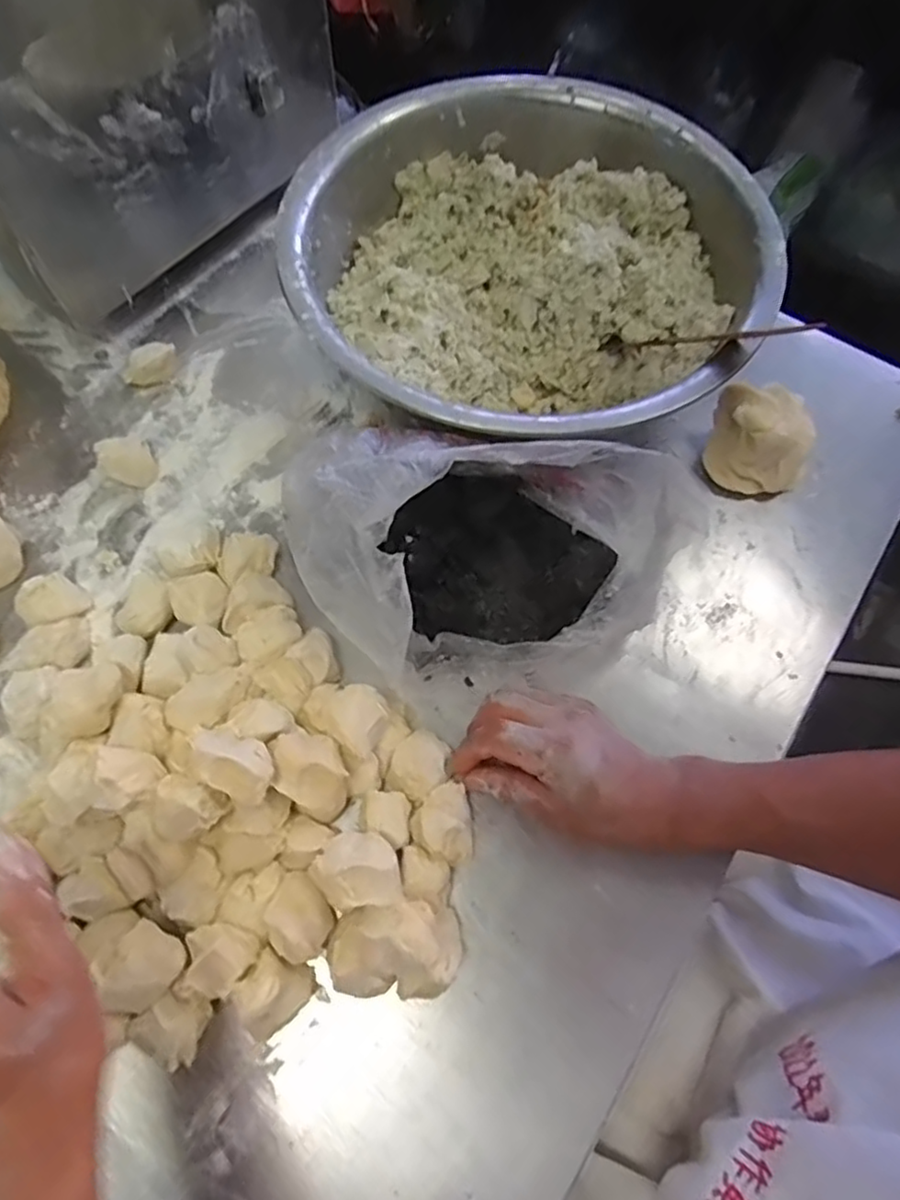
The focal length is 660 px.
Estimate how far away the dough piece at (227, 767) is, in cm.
40.1
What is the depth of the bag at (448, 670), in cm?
46.2
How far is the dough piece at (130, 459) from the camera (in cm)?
54.1
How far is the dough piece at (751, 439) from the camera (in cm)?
55.3
